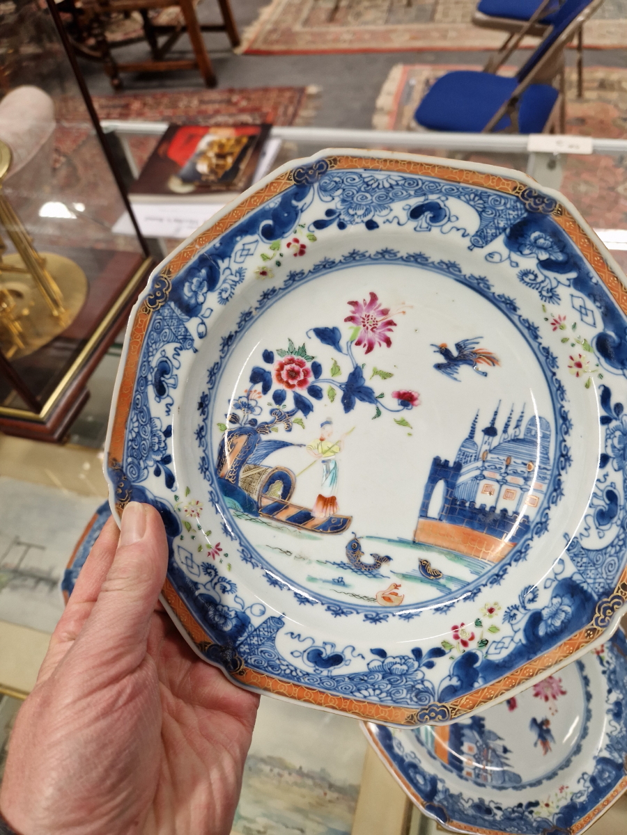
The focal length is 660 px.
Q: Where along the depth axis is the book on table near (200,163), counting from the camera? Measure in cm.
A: Looks like 115.2 cm.
